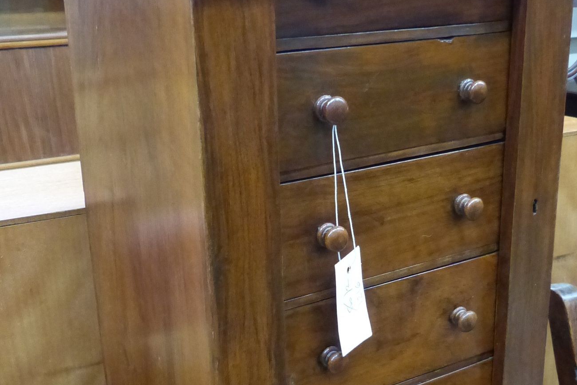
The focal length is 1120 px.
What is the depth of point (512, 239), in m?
0.882
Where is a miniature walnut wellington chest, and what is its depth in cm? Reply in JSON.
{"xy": [264, 234], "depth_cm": 75.4}
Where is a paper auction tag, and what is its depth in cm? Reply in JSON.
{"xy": [351, 302], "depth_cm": 80.8}
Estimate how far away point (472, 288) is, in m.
0.893
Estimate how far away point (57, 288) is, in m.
0.992
